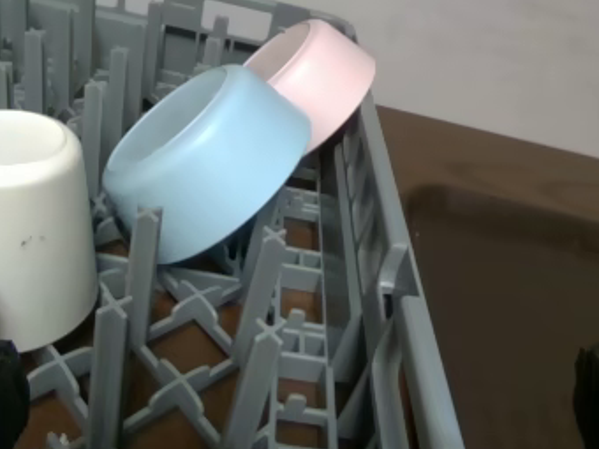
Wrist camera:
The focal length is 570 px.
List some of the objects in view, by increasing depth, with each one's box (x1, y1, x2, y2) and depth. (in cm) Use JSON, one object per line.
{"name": "light blue bowl", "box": [102, 65, 310, 262], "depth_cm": 27.0}
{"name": "pink bowl", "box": [245, 19, 375, 151], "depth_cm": 35.0}

